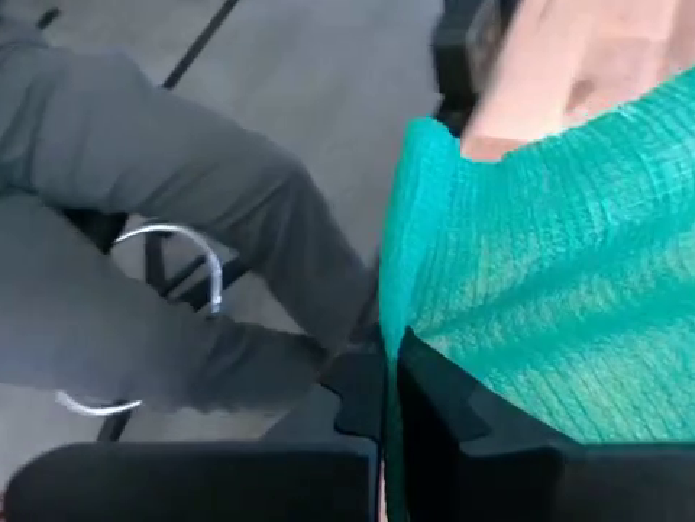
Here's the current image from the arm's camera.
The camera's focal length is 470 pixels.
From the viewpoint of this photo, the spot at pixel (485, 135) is 29.6 centimeters away.
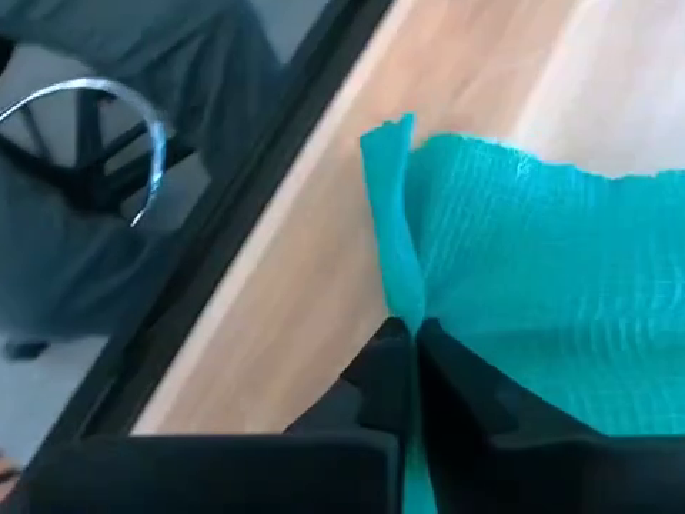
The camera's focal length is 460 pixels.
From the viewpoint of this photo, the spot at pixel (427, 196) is 12.3 centimeters away.
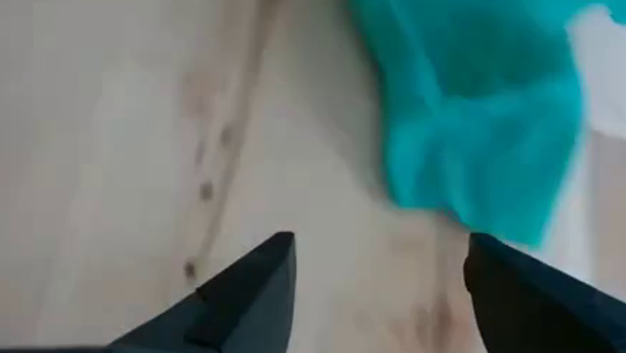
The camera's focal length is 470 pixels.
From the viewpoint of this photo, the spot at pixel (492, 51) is 18.6 centimeters away.
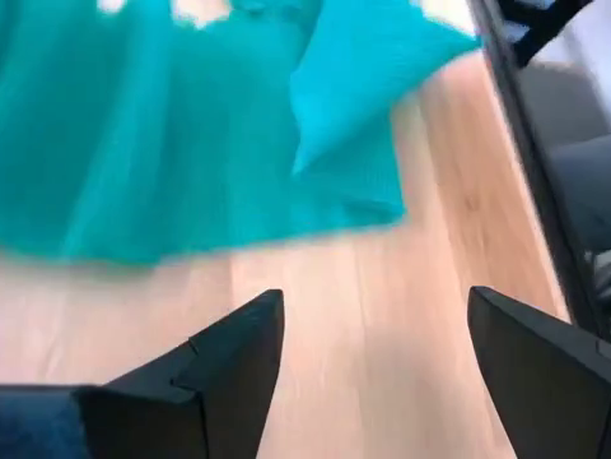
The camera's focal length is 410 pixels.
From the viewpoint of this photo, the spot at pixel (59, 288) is 11.4 centimeters away.
